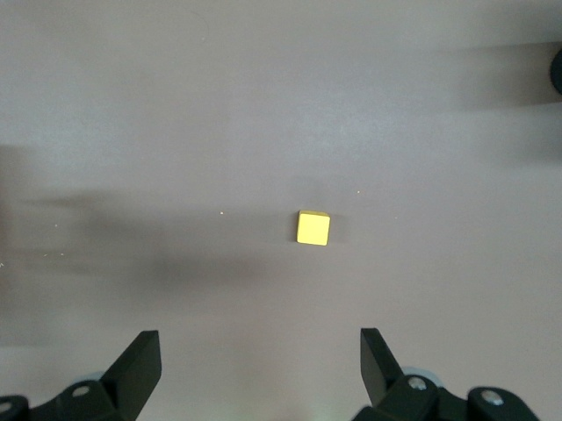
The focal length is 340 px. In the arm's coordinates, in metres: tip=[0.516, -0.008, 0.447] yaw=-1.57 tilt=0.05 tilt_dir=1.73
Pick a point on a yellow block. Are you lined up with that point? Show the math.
Yellow block: pixel (312, 228)
Where the gripper would land: (288, 213)
Error right in the image ≈ 0.042 m
Error up in the image ≈ -0.020 m
Image right, in the arm's axes = (cos(yaw), sin(yaw)) = (cos(-1.57), sin(-1.57)) = (0.001, -1.000)
Image up, in the arm's axes = (-sin(yaw), cos(yaw)) = (1.000, 0.001)
Move = error right * image right + error up * image up = 0.042 * (0.001, -1.000) + (-0.020) * (1.000, 0.001) = (-0.020, -0.042) m
Goal = tip + move = (0.516, -0.008) + (-0.020, -0.042) = (0.496, -0.050) m
Distance to move = sqrt((-0.020)^2 + (-0.042)^2) = 0.047 m
Lined up (within 0.02 m)? 0.047 >= 0.02, so no
